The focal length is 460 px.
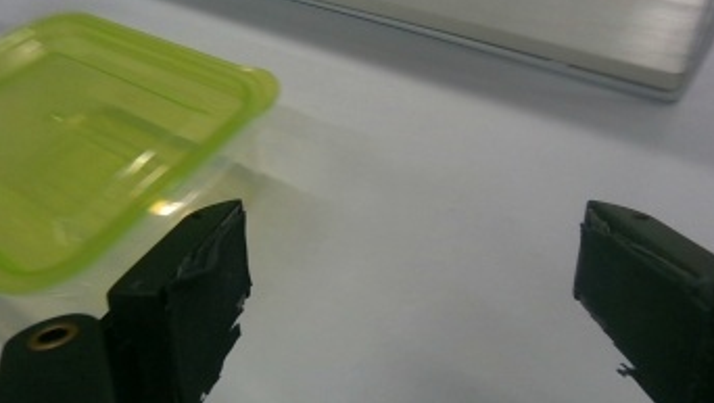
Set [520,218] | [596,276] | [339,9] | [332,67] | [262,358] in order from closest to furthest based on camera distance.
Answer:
[596,276]
[262,358]
[520,218]
[332,67]
[339,9]

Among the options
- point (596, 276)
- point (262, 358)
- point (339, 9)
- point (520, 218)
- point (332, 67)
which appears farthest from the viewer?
point (339, 9)

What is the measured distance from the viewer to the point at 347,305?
16.7cm

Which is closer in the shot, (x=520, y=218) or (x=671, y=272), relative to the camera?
(x=671, y=272)

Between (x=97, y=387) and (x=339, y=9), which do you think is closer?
(x=97, y=387)

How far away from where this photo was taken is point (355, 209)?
195 mm

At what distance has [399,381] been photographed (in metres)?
0.149

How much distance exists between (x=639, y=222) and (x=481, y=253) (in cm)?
9.6

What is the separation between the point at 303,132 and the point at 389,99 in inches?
1.92

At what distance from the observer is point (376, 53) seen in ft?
0.871

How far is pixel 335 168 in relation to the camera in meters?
0.211

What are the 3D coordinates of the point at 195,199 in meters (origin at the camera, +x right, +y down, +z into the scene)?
(-0.073, -0.001, 0.208)

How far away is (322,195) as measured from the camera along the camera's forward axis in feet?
0.663

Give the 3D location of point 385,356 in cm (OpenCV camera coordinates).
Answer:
(1.0, 5.3, 15.4)

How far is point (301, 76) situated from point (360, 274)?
5.32 inches

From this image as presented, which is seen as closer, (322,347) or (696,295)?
(696,295)

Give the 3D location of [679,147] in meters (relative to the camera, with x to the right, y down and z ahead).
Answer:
(0.145, -0.024, 0.197)

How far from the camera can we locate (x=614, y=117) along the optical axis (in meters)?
0.213

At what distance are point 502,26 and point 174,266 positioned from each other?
0.231 metres

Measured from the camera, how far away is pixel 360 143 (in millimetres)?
220

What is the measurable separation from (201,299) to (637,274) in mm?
73

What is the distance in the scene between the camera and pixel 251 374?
0.509 feet

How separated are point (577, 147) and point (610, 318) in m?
0.140
